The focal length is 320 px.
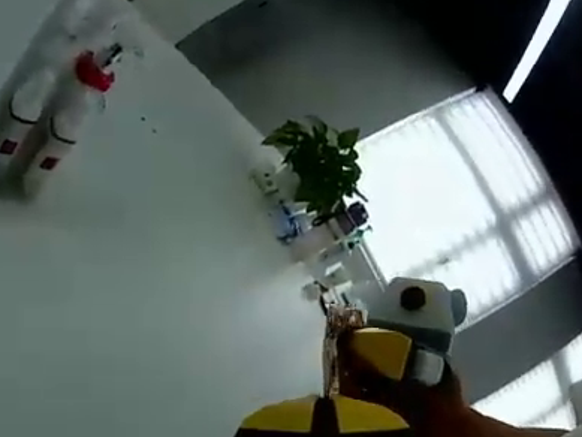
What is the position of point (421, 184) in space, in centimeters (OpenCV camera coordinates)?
(103.0, -28.5, 236.8)

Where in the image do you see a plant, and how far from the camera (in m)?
(314, 166), 1.043 m

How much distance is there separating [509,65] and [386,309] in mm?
2958

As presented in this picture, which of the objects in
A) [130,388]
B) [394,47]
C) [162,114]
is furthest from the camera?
[394,47]

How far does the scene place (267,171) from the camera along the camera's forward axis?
1052mm

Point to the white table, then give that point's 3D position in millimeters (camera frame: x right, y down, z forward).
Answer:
[97, 322], at (-179, 88, 239)

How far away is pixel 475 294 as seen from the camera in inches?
82.89

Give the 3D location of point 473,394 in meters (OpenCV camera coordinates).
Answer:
(1.460, 1.397, 1.945)

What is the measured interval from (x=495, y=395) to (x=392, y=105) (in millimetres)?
2612

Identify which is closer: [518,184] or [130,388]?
[130,388]

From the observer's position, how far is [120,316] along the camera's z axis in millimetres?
269

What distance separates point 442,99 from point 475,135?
0.420 m

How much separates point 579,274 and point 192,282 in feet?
9.758

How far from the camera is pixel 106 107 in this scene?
42.0 centimetres

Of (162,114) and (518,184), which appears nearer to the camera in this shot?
(162,114)

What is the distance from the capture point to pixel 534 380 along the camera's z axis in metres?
1.798

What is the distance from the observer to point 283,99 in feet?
8.924

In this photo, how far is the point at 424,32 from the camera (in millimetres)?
2492

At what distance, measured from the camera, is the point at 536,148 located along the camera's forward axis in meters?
2.113
